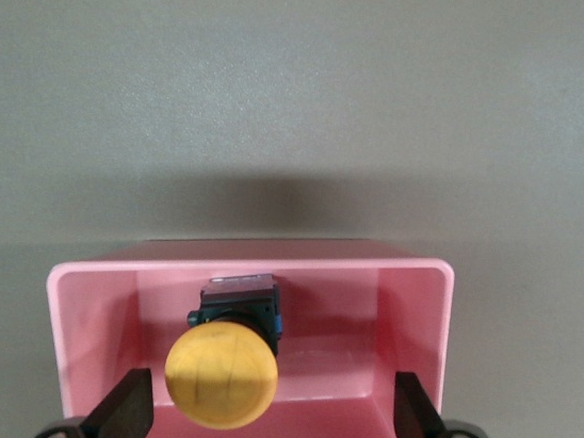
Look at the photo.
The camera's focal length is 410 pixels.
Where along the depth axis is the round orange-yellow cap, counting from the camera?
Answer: That's 13.4 cm.
